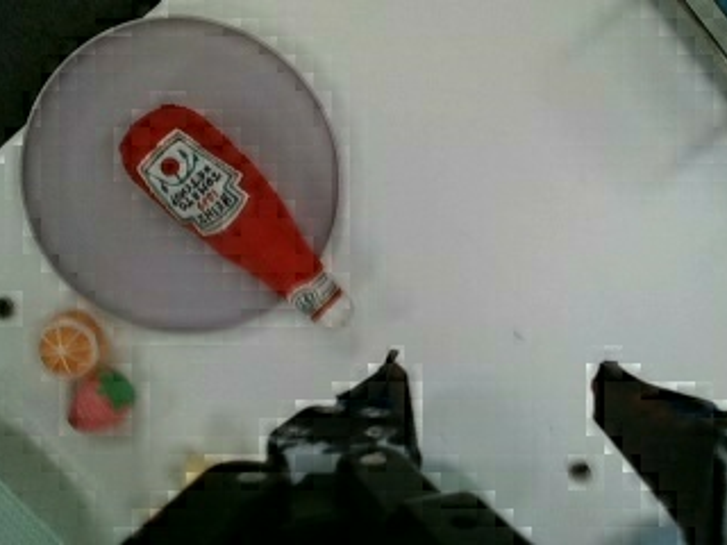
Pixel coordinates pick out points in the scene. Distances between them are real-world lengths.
distance from pixel (348, 255) to pixel (491, 334) - 12.5 cm
the plate located at (82, 228) range from camera - 52.3 cm
camera-to-pixel (307, 280) distance - 51.0 cm
the orange slice located at (67, 344) observed depth - 53.4 cm
the ketchup located at (223, 214) range from camera - 50.1 cm
pixel (725, 185) distance from lens - 53.3 cm
real distance the ketchup located at (223, 214) to the orange slice located at (67, 344) - 16.0 cm
the strawberry located at (98, 400) range from camera - 53.6 cm
